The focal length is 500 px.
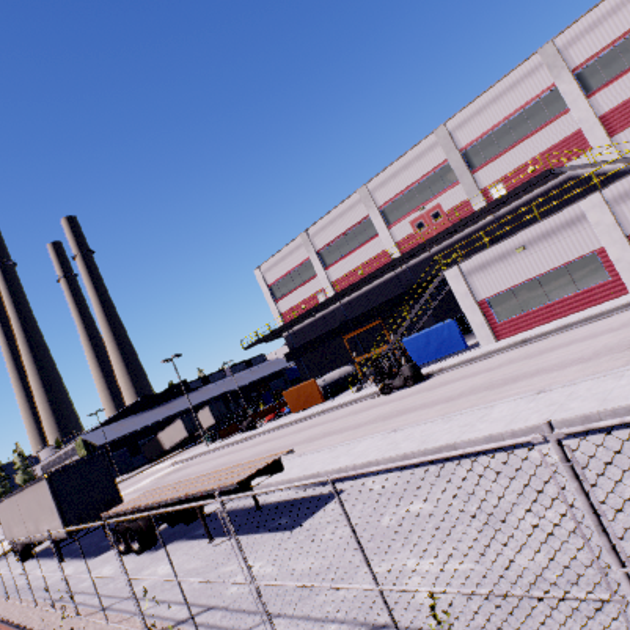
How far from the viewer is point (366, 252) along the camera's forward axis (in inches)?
1721

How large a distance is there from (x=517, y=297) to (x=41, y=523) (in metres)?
26.9

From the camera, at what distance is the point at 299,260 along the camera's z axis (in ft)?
161

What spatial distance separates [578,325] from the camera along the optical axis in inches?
904

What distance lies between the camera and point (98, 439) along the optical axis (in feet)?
240

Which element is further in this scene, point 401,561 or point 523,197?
point 523,197

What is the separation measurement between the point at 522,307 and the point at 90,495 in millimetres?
23718

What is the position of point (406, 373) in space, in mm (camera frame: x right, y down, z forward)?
(4902, 3172, 28135)

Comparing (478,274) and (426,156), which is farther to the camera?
(426,156)

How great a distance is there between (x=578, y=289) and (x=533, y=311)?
8.18 ft

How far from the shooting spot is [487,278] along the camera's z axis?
2908cm

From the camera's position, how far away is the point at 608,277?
83.1 ft

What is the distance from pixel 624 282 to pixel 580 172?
1052cm

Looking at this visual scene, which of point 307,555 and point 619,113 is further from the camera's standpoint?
point 619,113

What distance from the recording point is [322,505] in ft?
44.6

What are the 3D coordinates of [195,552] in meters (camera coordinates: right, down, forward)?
(-3.49, 6.84, 14.47)

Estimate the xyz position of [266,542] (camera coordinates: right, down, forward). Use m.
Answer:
(-1.24, 5.59, 12.43)

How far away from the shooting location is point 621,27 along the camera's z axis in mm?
29053

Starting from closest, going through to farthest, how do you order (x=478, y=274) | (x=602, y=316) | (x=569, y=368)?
(x=569, y=368)
(x=602, y=316)
(x=478, y=274)

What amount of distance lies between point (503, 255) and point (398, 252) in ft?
45.5

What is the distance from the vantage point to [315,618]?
7.04 metres

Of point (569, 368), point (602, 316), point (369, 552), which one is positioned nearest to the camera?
point (369, 552)

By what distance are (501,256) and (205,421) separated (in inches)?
2266
